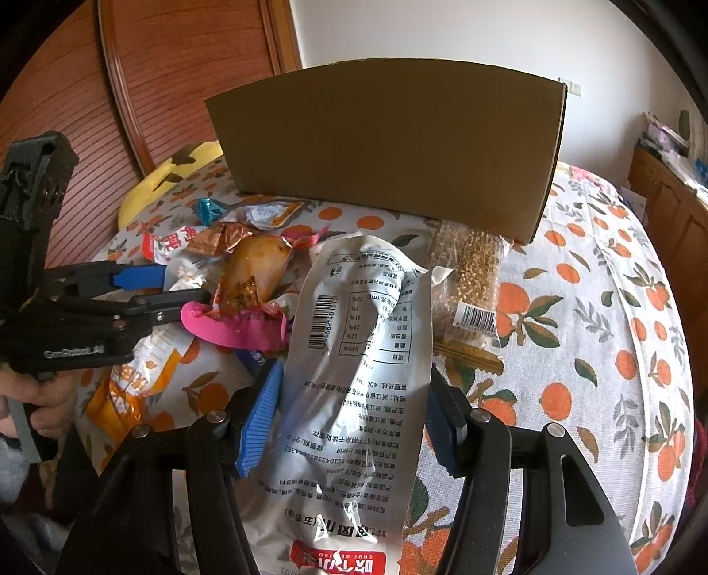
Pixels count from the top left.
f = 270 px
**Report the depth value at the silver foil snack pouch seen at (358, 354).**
9.6 cm

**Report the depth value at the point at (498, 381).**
11.2 cm

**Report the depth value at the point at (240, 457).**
6.0 cm

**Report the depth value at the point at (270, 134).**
20.2 cm

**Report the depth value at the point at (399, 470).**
7.5 cm

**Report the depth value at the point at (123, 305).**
10.6 cm

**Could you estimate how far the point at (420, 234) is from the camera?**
19.1 cm

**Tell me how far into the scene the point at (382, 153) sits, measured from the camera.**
17.6 cm

